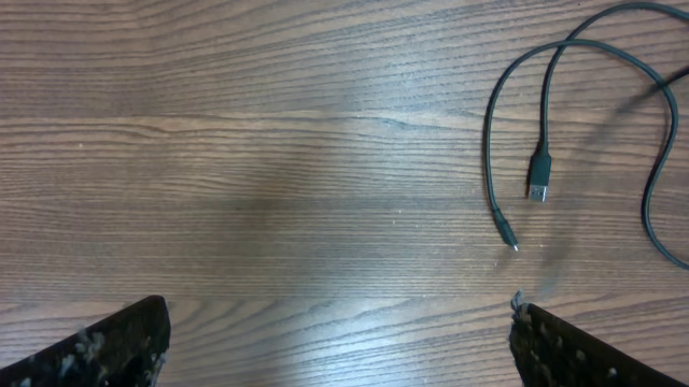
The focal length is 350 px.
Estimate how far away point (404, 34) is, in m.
0.282
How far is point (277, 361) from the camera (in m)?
0.320
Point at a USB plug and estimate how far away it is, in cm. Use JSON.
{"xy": [539, 172], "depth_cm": 29.2}
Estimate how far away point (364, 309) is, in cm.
31.4
